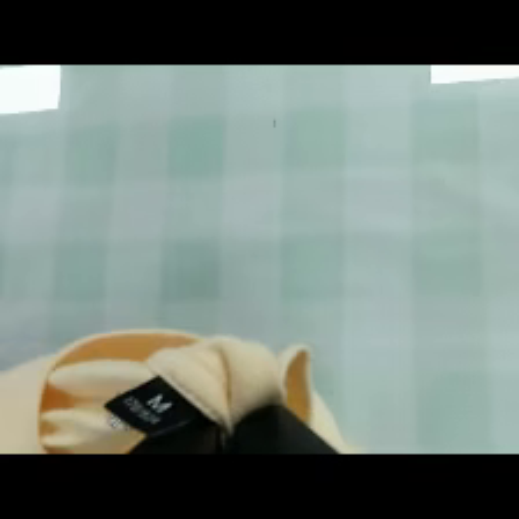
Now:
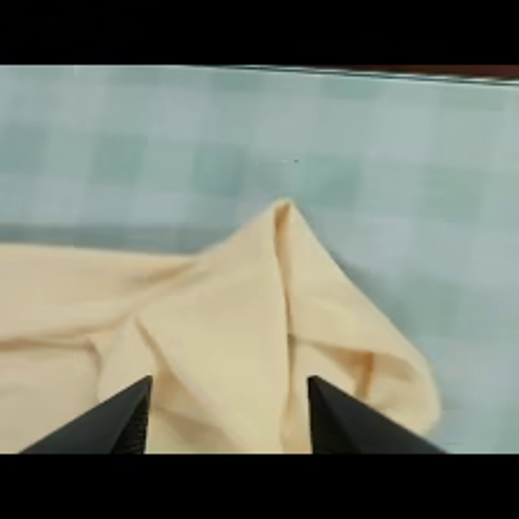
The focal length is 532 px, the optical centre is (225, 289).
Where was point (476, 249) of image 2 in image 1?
[503, 196]
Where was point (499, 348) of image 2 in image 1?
out of view
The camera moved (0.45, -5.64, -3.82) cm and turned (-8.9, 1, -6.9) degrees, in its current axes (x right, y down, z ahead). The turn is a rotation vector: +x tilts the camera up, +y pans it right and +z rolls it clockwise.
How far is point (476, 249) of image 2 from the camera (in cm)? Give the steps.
In image 1: (503, 196)
Lens distortion: small
Without the rotation = (503, 196) rotated by (8.9, -1, 6.9) degrees = (515, 144)
Parallax in y = 144 - 249 = -105 px
Pixels from centre = 144 - 289 = -145 px
Depth = (focal length · move down - pixels from centre · move ahead) / parallax = (532 · (-5.64) - (-145) · (-3.82)) / (-105) = (-3000.48 - 553.9) / (-105) = -3554.38 / (-105) = 33.9 cm
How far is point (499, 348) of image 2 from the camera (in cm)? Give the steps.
In image 1: out of view, so can't triangulate
Depth ≈ 33.3 cm
